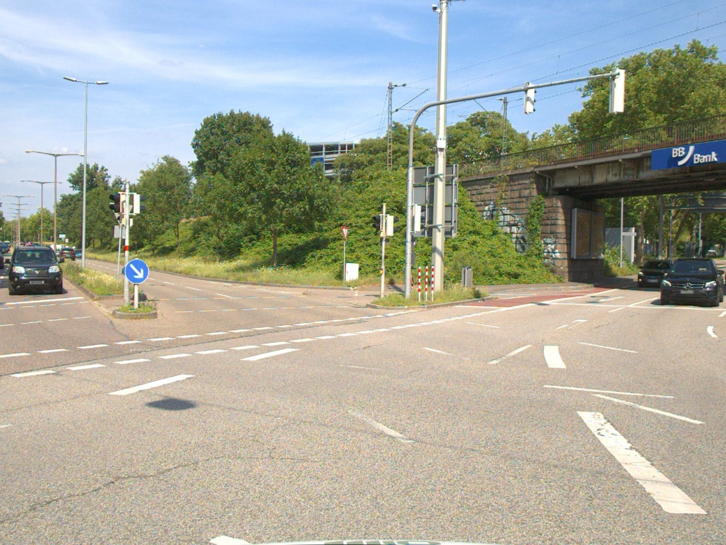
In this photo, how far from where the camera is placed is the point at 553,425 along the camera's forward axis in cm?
686

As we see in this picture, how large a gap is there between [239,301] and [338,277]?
15.9 m

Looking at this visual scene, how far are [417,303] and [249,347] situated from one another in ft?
36.9

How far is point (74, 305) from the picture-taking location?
2119 centimetres

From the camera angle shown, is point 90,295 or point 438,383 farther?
point 90,295

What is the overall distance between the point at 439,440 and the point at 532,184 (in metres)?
38.6

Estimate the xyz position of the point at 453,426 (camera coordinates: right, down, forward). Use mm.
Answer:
(840, 1362, 6827)

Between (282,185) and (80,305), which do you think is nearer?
(80,305)

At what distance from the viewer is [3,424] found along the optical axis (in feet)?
22.5

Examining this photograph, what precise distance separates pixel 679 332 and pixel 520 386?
861 centimetres

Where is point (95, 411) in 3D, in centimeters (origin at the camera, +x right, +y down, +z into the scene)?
(-274, 135, 743)

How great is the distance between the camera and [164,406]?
7674mm

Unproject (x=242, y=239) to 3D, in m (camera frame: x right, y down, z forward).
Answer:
(-10.25, -2.69, 62.07)

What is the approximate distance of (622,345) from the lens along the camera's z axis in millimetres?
13484

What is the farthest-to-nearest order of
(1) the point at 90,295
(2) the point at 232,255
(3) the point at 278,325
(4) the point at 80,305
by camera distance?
(2) the point at 232,255 → (1) the point at 90,295 → (4) the point at 80,305 → (3) the point at 278,325

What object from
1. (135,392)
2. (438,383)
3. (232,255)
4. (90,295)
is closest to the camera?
(135,392)

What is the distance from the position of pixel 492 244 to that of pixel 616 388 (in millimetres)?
34987

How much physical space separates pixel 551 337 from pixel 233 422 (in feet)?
30.4

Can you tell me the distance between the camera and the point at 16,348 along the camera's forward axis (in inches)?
490

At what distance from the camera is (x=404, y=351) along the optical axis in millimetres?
12009

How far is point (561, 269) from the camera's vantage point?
41.9m

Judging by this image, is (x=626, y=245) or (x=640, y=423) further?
(x=626, y=245)

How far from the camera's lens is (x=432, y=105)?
23766 millimetres
